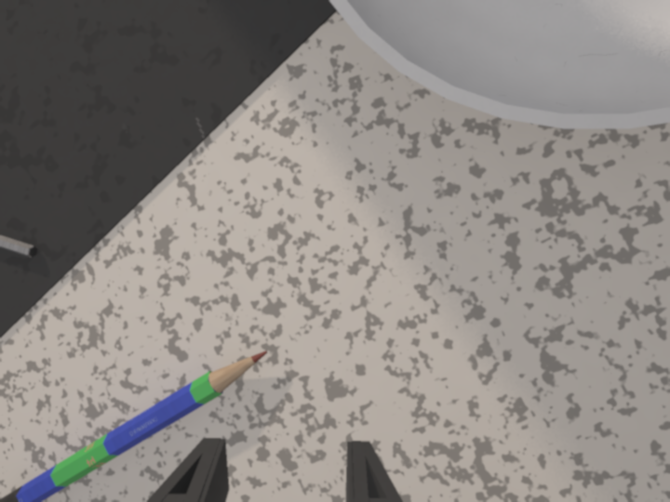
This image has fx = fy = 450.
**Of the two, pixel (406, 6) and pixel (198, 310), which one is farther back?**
pixel (198, 310)

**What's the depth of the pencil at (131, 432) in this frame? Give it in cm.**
approx. 14.2cm

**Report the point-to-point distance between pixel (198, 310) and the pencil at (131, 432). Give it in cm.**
approx. 4.3cm

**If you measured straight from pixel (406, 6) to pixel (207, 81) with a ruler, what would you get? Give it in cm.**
approx. 6.5cm

